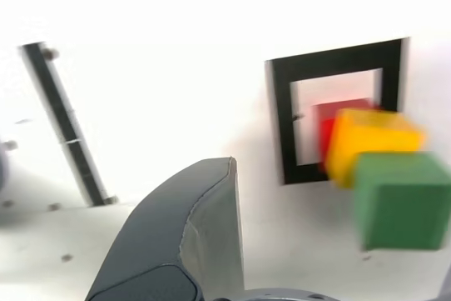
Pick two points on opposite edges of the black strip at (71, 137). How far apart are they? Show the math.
Real span: about 14.7 cm
Endpoints: (31, 43), (99, 204)
Span in the image = sqrt((99 - 31)^2 + (204 - 43)^2) = 175 px
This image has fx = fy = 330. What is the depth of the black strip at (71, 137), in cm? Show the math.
Distance = focal length * real span / span in the image = 330 * 14.7 / 175 = 27.7 cm
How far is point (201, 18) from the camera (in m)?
0.233
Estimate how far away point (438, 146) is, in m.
0.261
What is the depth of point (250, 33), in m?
0.235
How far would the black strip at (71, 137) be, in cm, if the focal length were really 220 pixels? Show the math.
Distance = focal length * real span / span in the image = 220 * 14.7 / 175 = 18.5 cm
